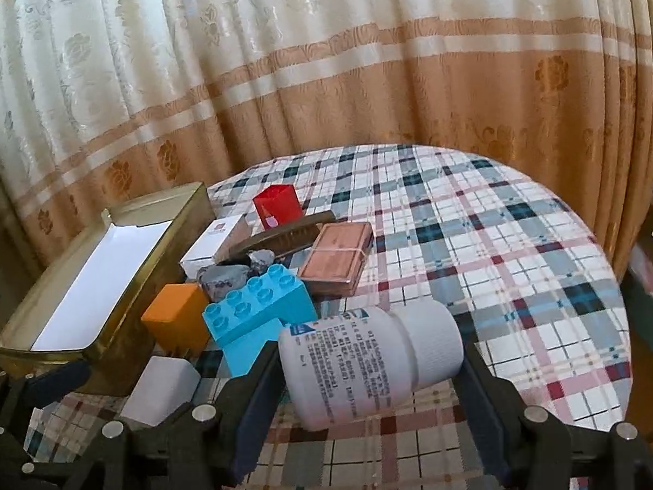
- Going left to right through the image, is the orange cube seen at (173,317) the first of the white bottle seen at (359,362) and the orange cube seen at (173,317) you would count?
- Yes
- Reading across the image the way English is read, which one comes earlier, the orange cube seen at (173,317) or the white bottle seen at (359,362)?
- The orange cube
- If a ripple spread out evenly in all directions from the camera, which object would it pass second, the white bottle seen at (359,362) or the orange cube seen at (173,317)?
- The orange cube
